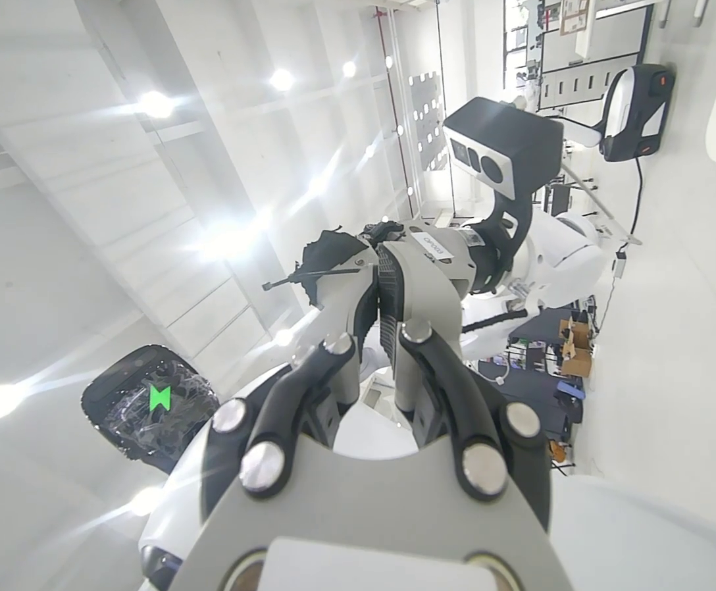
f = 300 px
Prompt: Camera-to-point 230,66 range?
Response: Roughly 4.40 meters from the viewpoint.

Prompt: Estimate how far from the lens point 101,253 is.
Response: About 4.02 meters from the camera.

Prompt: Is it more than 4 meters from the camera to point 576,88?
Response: no

